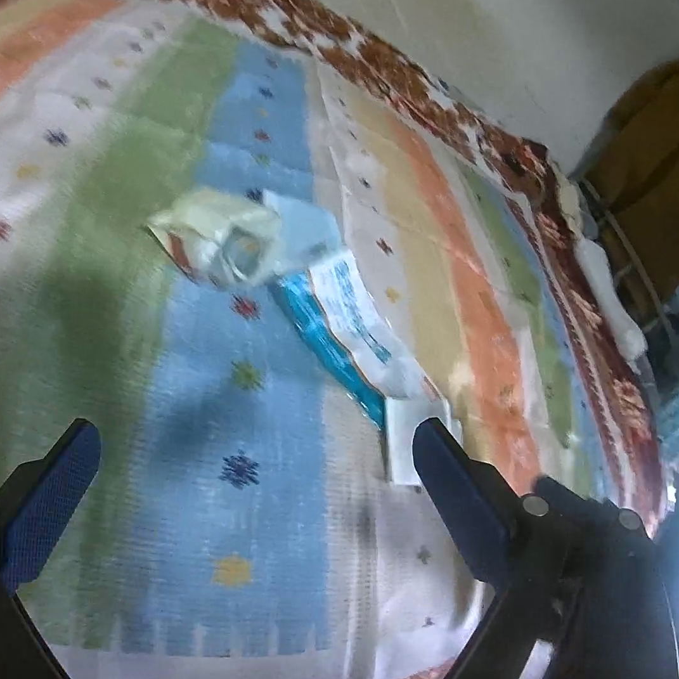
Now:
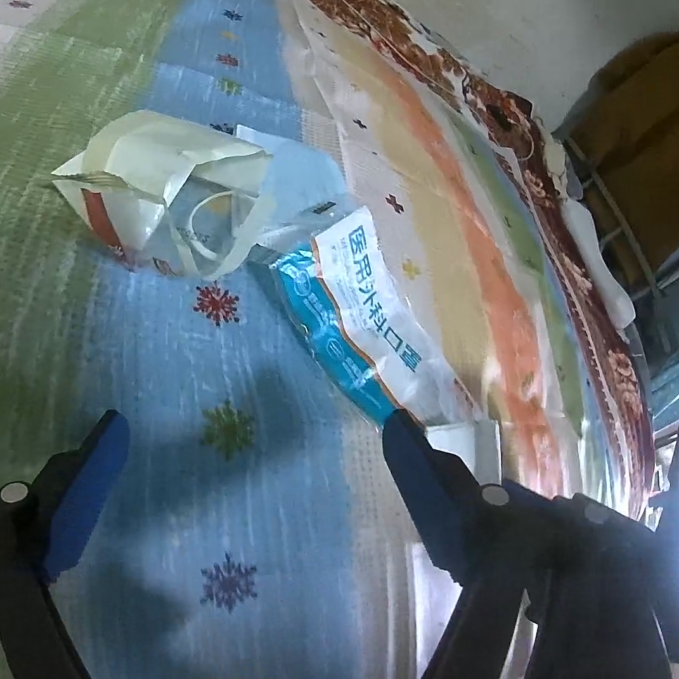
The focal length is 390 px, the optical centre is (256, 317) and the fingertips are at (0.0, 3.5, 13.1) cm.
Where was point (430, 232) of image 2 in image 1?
[416, 269]
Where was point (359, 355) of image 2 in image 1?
[340, 347]
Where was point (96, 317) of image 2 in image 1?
[173, 308]
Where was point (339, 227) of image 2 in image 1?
[327, 262]
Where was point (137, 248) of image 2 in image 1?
[200, 269]
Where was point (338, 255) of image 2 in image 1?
[326, 280]
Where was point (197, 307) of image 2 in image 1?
[234, 308]
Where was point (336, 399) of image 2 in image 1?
[321, 371]
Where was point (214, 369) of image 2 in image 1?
[243, 343]
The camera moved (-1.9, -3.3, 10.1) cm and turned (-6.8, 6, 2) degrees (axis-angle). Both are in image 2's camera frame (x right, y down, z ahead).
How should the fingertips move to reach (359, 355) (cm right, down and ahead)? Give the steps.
In image 1: (340, 347)
Lens distortion: small
With the camera's turn undone = (340, 347) rotated by (6.8, -6, -2) degrees = (298, 298)
Disparity in x = 298 − 359 = -61 px
Pixels from centre = 298 − 256 = 42 px
Depth = (focal length × move right − pixels from centre × move ahead) / disparity = (390 × (-1.9) − 42 × 10.1) / (-61) = (-741 − 424.2) / (-61) = -1165.2 / (-61) = 19.1 cm
Right of the camera ≈ 5.2 cm
Down from the camera ≈ 1.9 cm
From the fingertips = (right, down, depth) − fingertips = (5.2, 1.9, 19.1) − (0.0, 3.5, 13.1) = (5.2, -1.6, 6.0) cm
Between the fingers? no
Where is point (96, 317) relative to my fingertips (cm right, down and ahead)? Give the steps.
In image 1: (173, 308)
Lens distortion: small
With the camera's turn undone = (173, 308) rotated by (6.8, -6, -2) degrees = (127, 264)
Disparity in y = 264 − 317 = -53 px
Pixels from centre = 264 − 317 = -53 px
Depth = (focal length × move down − pixels from centre × move ahead) / disparity = (390 × (-3.3) − (-53) × 10.1) / (-53) = (-1287 − (-535.3)) / (-53) = -751.7 / (-53) = 14.2 cm
Right of the camera ≈ -6.2 cm
Down from the camera ≈ 0.0 cm
From the fingertips = (right, down, depth) − fingertips = (-6.2, 0.0, 14.2) − (0.0, 3.5, 13.1) = (-6.2, -3.5, 1.1) cm
Between the fingers? no
